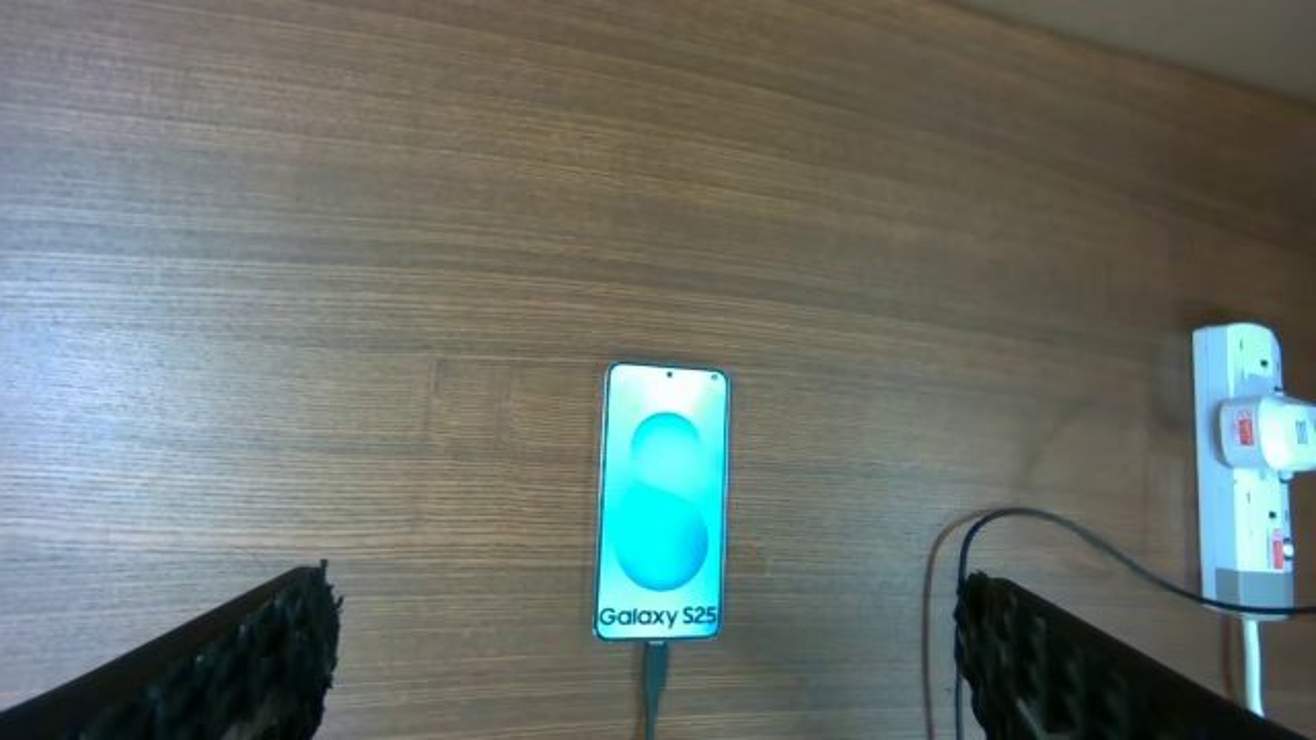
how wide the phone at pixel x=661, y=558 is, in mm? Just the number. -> 70
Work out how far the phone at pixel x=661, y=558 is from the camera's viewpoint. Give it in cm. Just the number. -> 35.6
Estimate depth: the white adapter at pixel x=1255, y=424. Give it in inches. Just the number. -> 17.2
